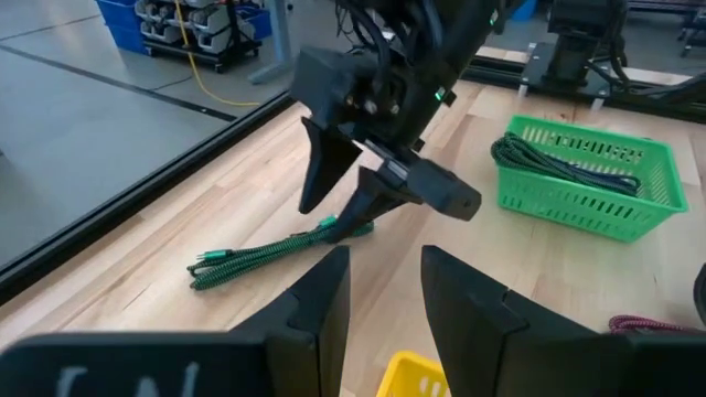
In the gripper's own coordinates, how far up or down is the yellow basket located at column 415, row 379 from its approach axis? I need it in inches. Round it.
Down 4 in
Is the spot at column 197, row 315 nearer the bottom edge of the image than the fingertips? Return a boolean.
True
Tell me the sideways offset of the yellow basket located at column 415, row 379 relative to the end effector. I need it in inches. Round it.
Right 1 in
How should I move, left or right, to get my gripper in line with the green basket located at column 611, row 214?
Right
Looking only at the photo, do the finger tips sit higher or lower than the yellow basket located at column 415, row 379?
Higher
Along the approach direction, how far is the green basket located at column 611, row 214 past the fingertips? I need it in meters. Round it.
~0.20 m
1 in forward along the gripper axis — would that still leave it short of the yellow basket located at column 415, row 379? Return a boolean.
True
